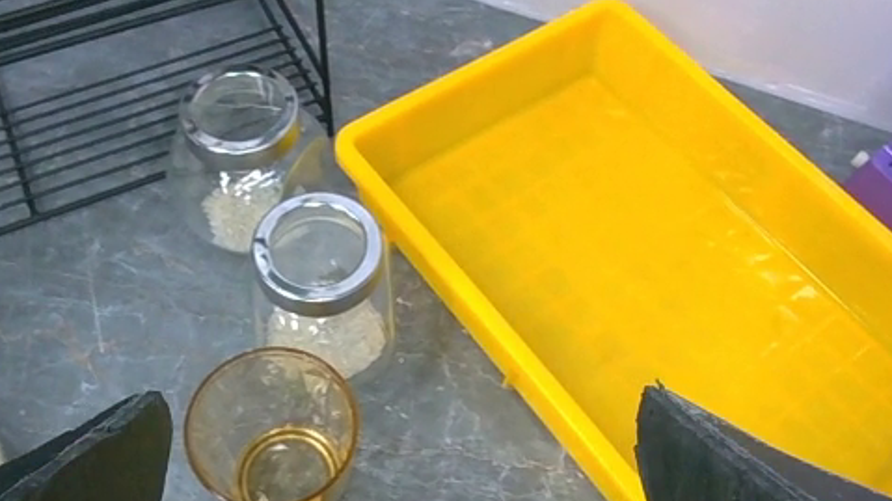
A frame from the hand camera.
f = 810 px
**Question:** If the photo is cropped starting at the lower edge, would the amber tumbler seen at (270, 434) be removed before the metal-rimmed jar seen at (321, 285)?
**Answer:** Yes

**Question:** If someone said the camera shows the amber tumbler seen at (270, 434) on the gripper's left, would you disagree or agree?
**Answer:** Agree

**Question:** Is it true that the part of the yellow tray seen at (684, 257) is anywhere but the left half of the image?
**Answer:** Yes

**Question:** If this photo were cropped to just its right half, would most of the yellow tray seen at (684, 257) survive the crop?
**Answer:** Yes

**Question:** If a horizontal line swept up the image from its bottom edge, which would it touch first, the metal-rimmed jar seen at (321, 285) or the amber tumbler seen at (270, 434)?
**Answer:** The amber tumbler

